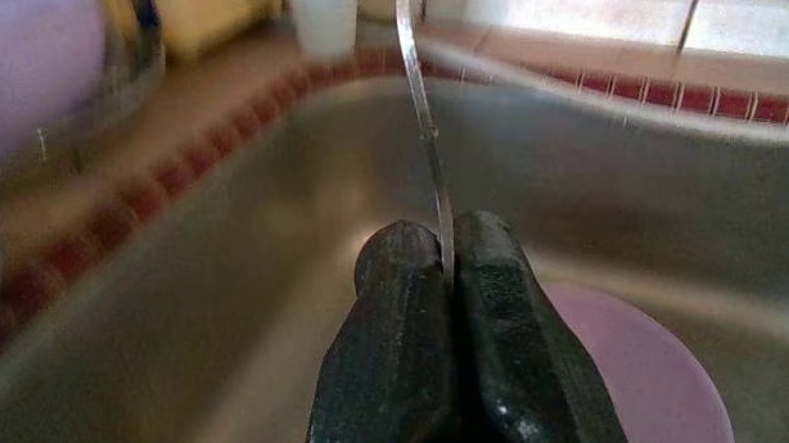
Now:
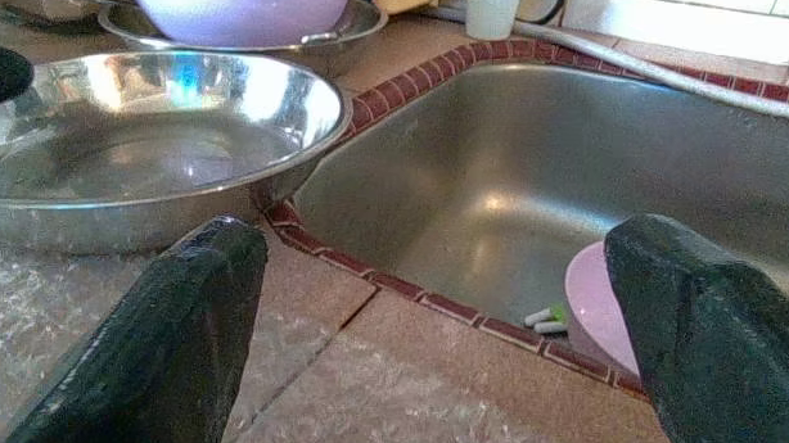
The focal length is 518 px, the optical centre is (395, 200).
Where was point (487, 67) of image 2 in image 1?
[328, 91]
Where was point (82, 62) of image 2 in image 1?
out of view
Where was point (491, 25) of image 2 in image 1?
[328, 36]
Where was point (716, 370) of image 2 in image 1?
on the gripper
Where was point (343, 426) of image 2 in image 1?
out of view
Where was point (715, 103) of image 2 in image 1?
[594, 112]
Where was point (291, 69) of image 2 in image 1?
out of view
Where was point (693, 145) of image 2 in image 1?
[577, 160]
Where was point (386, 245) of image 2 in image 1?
[224, 340]
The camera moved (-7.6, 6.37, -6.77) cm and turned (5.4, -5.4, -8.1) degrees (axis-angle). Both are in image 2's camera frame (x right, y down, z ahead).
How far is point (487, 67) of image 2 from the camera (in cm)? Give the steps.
Match in image 1: (328, 91)
Lens distortion: small
With the camera's turn undone = (328, 91) rotated by (-5.4, 5.4, 8.1) degrees = (390, 137)
Shift in x = 390 - 487 = -97 px
Pixels from centre = 390 - 395 = -5 px
Depth = (focal length * move right - pixels from centre * move ahead) / shift = (518 * (-7.6) - (-5) * (-6.77)) / (-97) = (-3936.8 - 33.85) / (-97) = -3970.65 / (-97) = 40.9 cm
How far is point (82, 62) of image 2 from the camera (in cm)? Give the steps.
Match in image 1: out of view, so can't triangulate
Estimated depth ~ 25.1 cm
